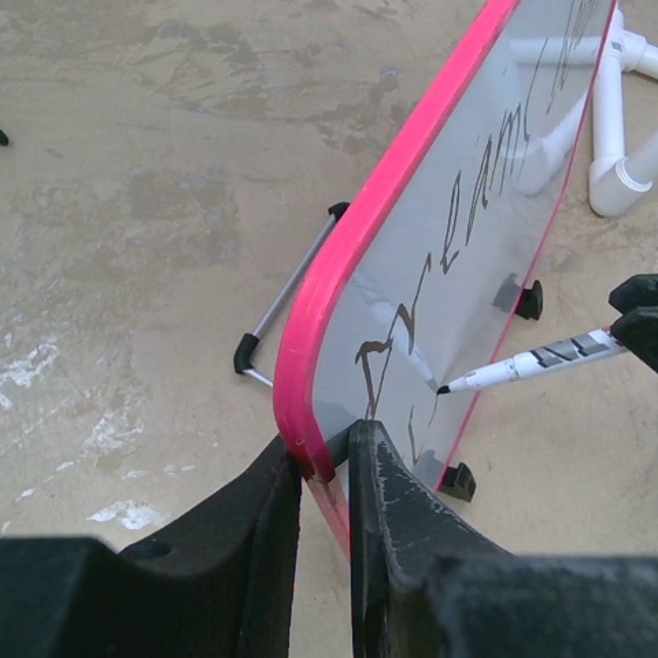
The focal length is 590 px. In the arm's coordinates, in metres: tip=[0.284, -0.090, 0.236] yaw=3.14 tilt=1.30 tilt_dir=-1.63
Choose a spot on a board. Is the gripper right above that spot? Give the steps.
Board: pixel (420, 270)
Where the gripper would land: (335, 430)
Error right in the picture ≈ 0.020 m
Error up in the picture ≈ 0.040 m
Picture right, in the arm's axes = (cos(yaw), sin(yaw)) = (cos(3.14), sin(3.14)) = (-1.000, 0.002)
Picture up, in the arm's axes = (-sin(yaw), cos(yaw)) = (-0.002, -1.000)
Move = error right · picture right + error up · picture up = 0.020 · (-1.000, 0.002) + 0.040 · (-0.002, -1.000) = (-0.020, -0.040) m
Target = tip + move = (0.284, -0.090) + (-0.020, -0.040) = (0.264, -0.130) m
Distance to move = √((-0.020)² + (-0.040)²) = 0.045 m
Lined up (within 0.02 m)? 0.045 ≥ 0.02, so no
